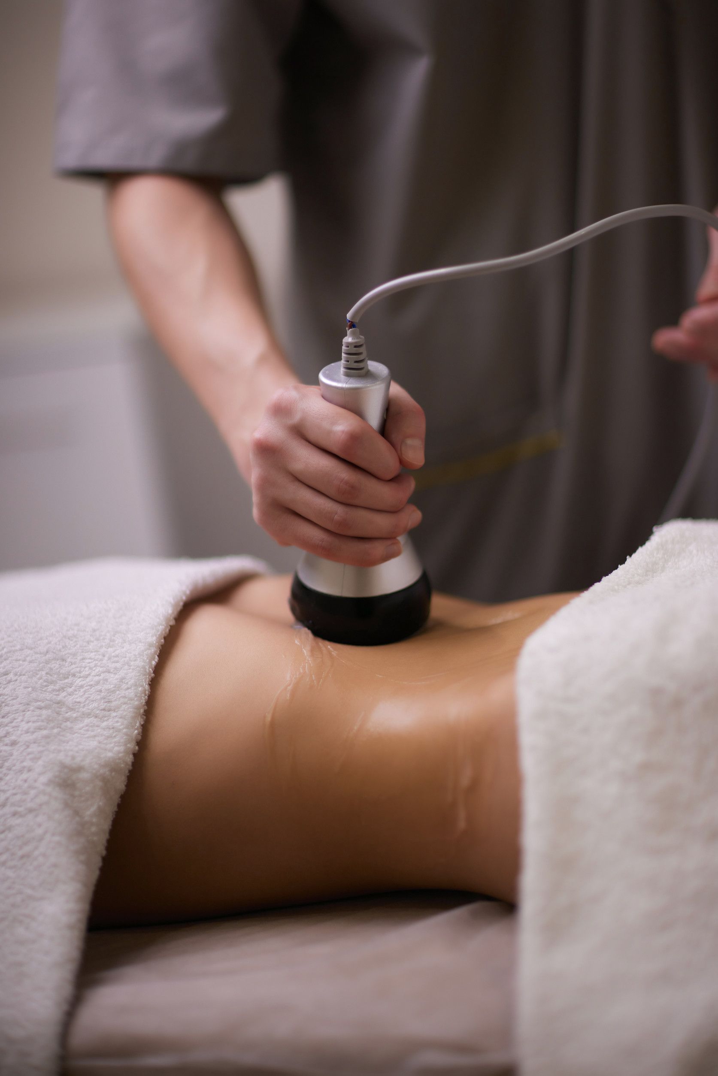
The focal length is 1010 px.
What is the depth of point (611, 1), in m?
0.75
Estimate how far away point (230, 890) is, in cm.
57.8
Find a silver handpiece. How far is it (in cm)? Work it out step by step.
Location: (373, 412)
Edge pixels: (362, 597), (366, 363)
Span in pixels = √((366 − 362)² + (597 − 363)²) = 234 px
Physical span ≈ 13.9 cm
Distance from the camera = focal length × physical span / span in pixels = 1010 × 13.9 / 234 = 60.0 cm
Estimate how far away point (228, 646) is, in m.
0.61
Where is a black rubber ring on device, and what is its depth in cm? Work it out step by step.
Location: (363, 613)
Edge pixels: (294, 615), (428, 613)
Span in pixels = √((428 − 294)² + (615 − 613)²) = 134 px
Physical span ≈ 8.1 cm
Distance from the camera = focal length × physical span / span in pixels = 1010 × 8.1 / 134 = 61.1 cm
